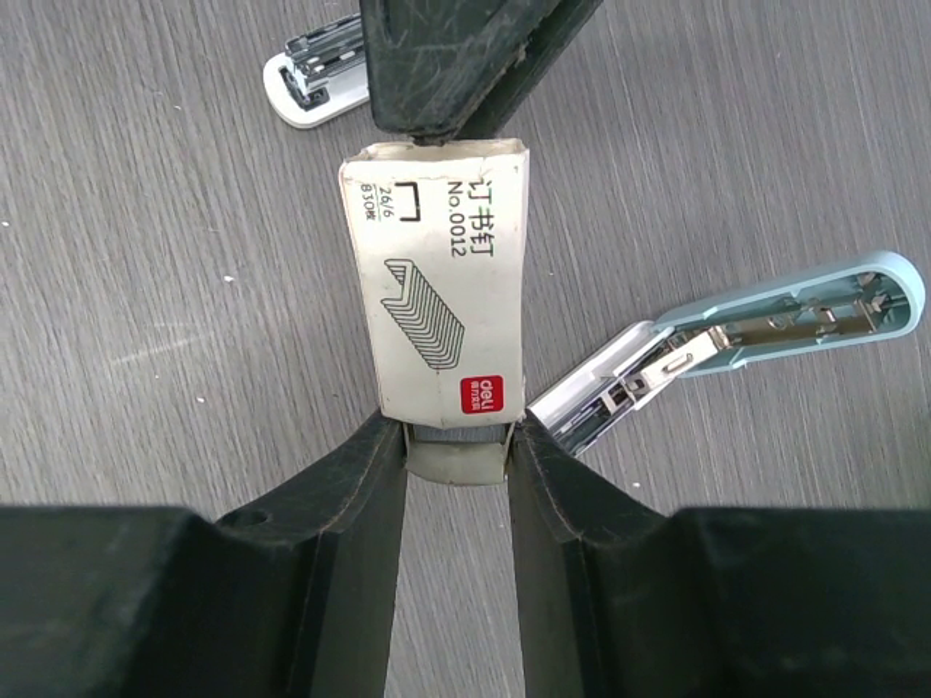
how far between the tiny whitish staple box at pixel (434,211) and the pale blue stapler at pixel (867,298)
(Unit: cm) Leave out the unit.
17.1
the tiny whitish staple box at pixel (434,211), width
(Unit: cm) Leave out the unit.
2.9
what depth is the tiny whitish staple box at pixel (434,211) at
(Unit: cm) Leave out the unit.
9.6
